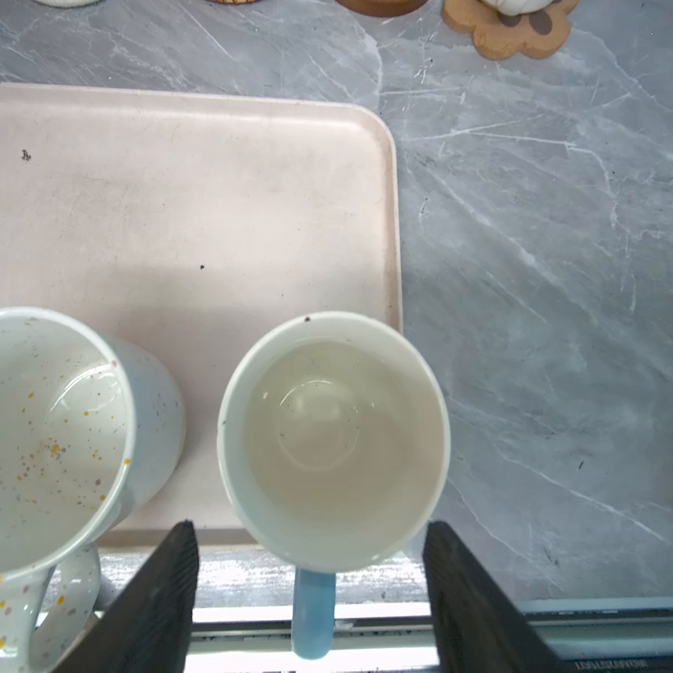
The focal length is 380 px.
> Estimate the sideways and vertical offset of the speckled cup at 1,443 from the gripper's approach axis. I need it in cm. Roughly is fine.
The sideways and vertical offset from the gripper's axis to the speckled cup at 1,443 is 15 centimeters to the left and 4 centimeters down.
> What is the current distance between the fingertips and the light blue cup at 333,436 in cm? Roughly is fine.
Distance is 14 centimeters.
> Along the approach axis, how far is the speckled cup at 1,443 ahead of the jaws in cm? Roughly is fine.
The speckled cup at 1,443 is 8 centimeters ahead.
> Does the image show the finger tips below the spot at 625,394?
Yes.
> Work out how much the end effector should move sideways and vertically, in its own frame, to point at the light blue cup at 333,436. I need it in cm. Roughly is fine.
It's 1 centimeter to the right and 7 centimeters down in the gripper's frame.
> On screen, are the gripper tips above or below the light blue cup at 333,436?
The gripper tips appear below the light blue cup at 333,436 in the image.
